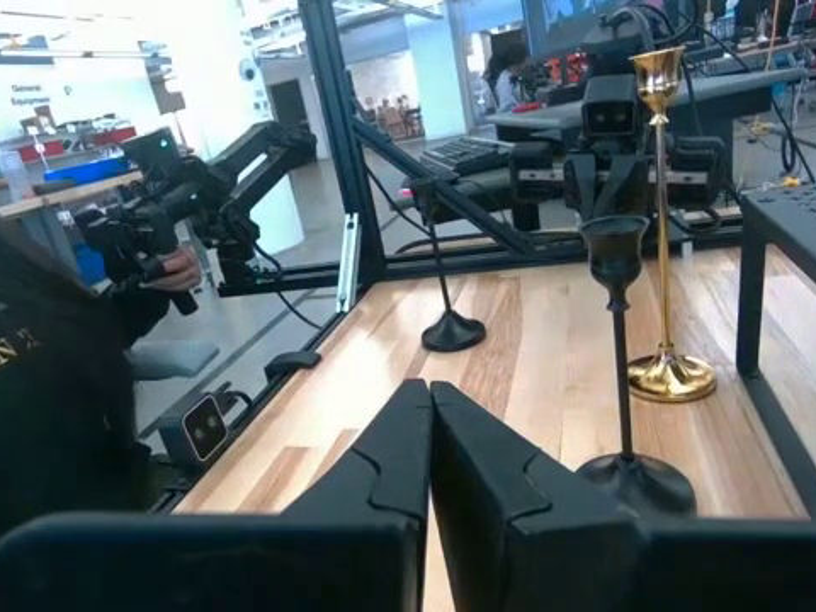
Q1. Relative to where the hand is now, is the short matte black candlestick holder at pixel (634, 476) left or right?
A1. Right

Q2. Would the gripper still be short of the gold candle stick holder at pixel (672, 376) after advancing 50 cm in the direction it points?
A2. Nope

Q3. Would a 7 cm advance of the TCP along its approach vector fall short of the short matte black candlestick holder at pixel (634, 476)?
A3. Yep

Q4. Homework: in the wrist camera image, how far above or below the gripper axis is the short matte black candlestick holder at pixel (634, 476), in cm?
A4. Down: 14.3 cm

Q5. Which way should the end effector shift to line up with the gold candle stick holder at pixel (672, 376), left or right?
A5. Right

